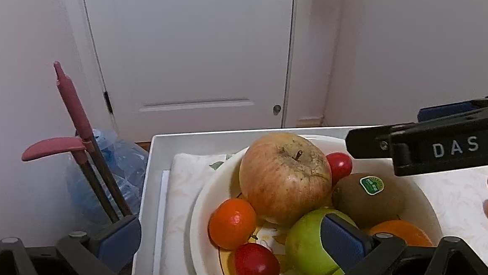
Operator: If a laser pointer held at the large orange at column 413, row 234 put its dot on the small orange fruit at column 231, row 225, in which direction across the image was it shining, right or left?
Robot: left
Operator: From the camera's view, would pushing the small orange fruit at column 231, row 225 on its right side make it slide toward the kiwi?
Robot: no
